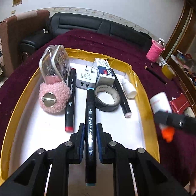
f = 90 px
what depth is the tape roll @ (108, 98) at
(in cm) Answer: 19.8 cm
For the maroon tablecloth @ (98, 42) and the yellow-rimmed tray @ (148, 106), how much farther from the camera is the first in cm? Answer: 24.8 cm
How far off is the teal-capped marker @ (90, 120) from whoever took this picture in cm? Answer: 11.9 cm
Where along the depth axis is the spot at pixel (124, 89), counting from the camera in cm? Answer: 22.5 cm
